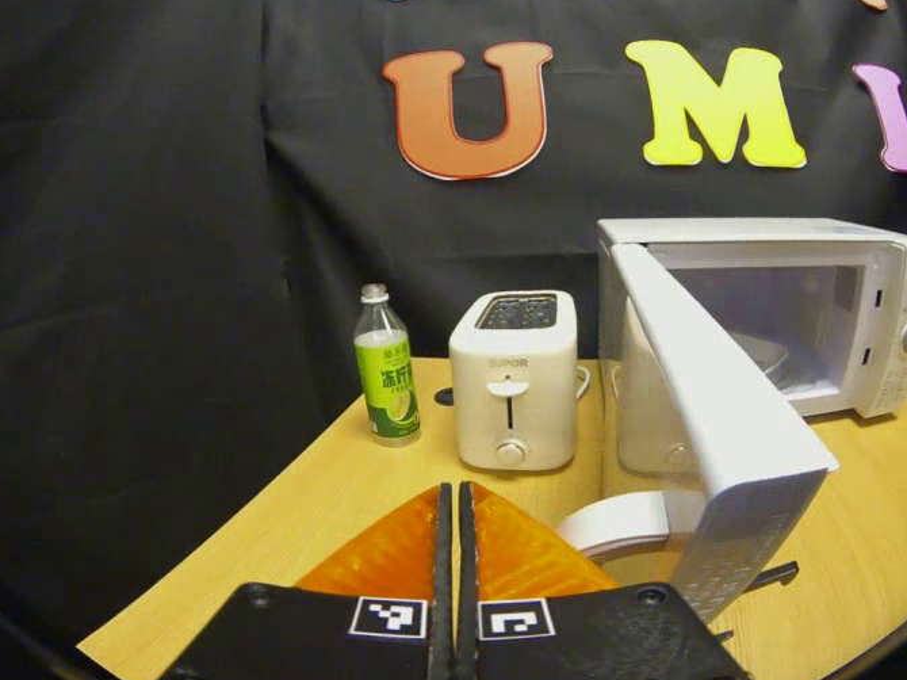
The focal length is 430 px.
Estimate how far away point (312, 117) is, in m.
0.679
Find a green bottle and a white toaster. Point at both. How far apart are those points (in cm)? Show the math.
Green bottle: at (382, 335), depth ≈ 41.7 cm
White toaster: at (513, 339), depth ≈ 36.8 cm
Difference across the image ≈ 12.4 cm
Depth difference = 41.7 - 36.8 = 4.9 cm
Total distance = √(difference across the image² + depth difference²) = √(12.4² + 4.9²) = 13.3 cm
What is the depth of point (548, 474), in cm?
37.7
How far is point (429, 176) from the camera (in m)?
0.696
